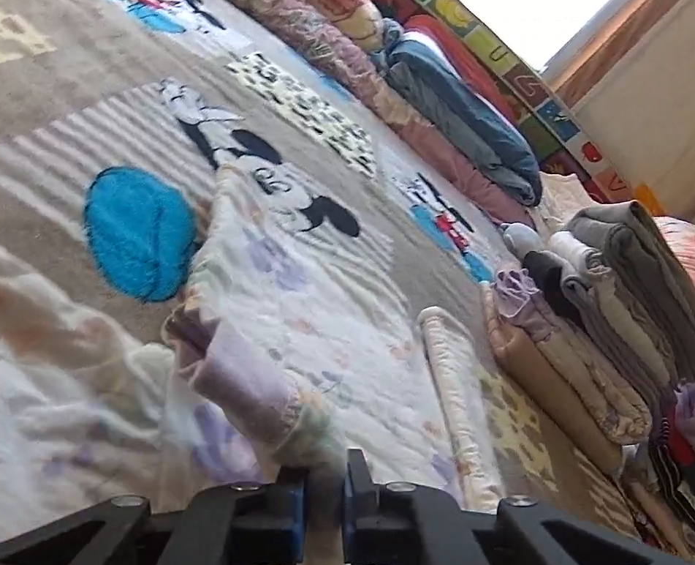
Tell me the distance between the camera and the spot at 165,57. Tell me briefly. The spot at 165,57 is at a depth of 55.1 cm.
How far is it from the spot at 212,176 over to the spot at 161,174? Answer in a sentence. From the spot at 212,176 to the spot at 161,174 it is 6.0 cm.
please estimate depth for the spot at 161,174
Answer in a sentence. In this image, the depth of the spot at 161,174 is roughly 35.7 cm.
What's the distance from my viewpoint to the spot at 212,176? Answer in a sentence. The spot at 212,176 appears at a camera distance of 41.3 cm.
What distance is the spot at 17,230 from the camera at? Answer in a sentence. The range from the camera to the spot at 17,230 is 22.2 cm.
